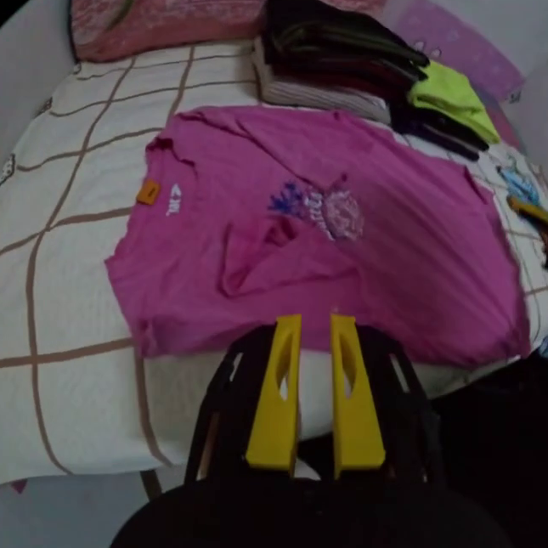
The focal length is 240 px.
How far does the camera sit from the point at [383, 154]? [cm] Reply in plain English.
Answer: The range from the camera to the point at [383, 154] is 45.5 cm.
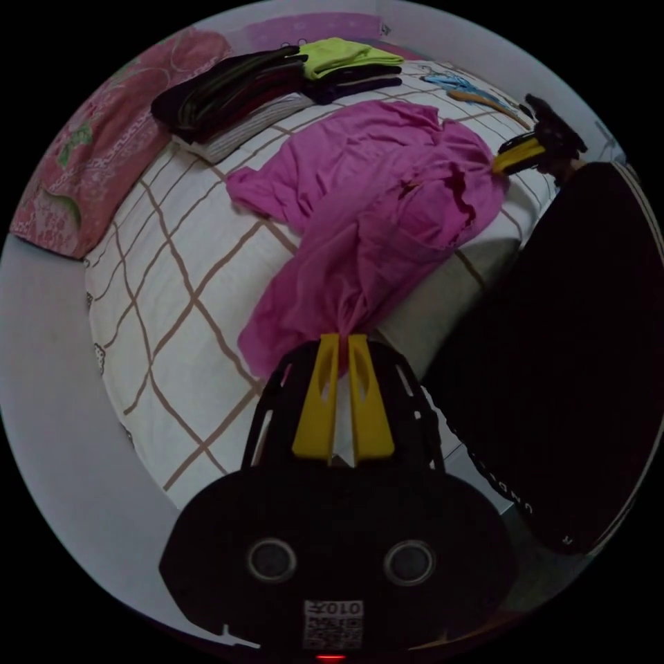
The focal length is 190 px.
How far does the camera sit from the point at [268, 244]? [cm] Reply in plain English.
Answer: The range from the camera to the point at [268, 244] is 28.0 cm.
